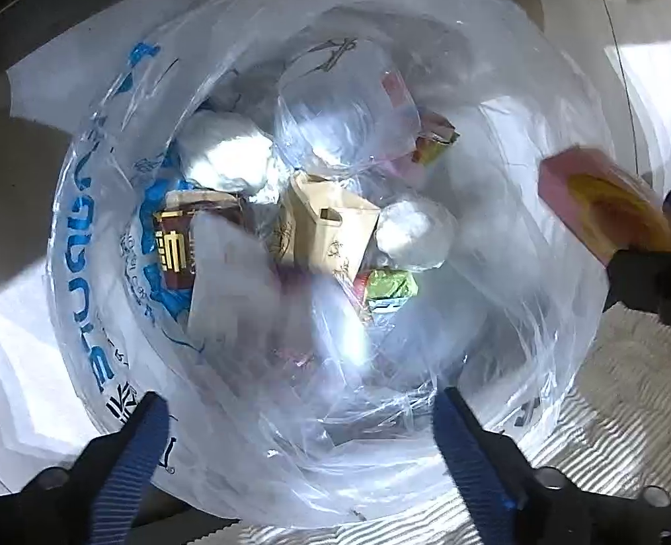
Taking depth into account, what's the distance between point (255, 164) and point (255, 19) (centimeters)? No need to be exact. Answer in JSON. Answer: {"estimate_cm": 11}
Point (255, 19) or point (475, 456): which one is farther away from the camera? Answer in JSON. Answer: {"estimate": "point (255, 19)"}
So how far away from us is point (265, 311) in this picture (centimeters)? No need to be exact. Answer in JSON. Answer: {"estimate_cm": 26}
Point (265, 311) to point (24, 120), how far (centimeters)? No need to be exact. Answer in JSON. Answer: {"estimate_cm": 22}
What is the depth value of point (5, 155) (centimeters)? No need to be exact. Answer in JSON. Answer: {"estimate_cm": 21}
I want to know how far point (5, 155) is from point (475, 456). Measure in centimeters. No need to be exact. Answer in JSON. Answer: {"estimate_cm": 31}
